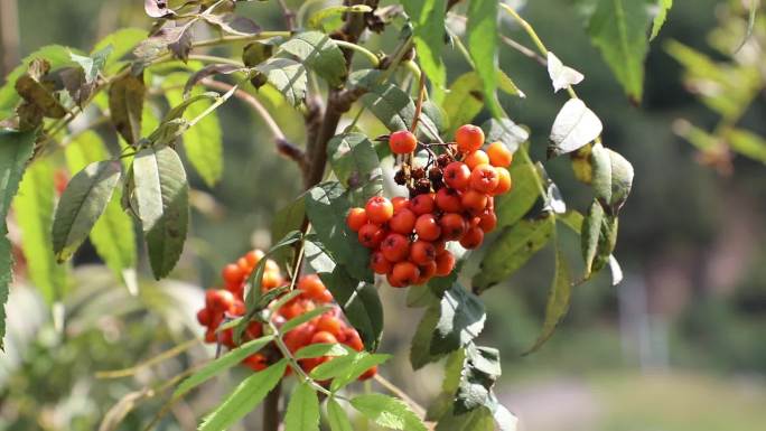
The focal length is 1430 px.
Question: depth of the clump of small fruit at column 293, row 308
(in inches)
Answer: 21 inches.

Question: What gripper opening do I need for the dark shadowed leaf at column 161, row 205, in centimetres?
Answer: 2 centimetres.

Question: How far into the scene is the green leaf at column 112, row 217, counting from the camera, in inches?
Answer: 23 inches.

